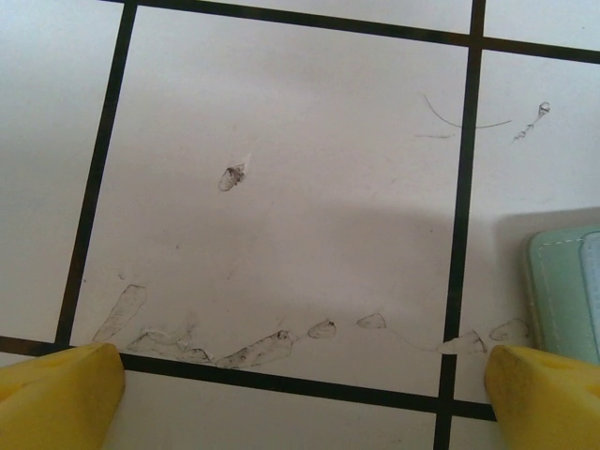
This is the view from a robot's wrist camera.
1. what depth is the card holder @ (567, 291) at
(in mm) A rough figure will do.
95
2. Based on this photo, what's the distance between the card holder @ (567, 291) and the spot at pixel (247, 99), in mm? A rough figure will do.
99
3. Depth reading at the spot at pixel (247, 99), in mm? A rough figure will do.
103
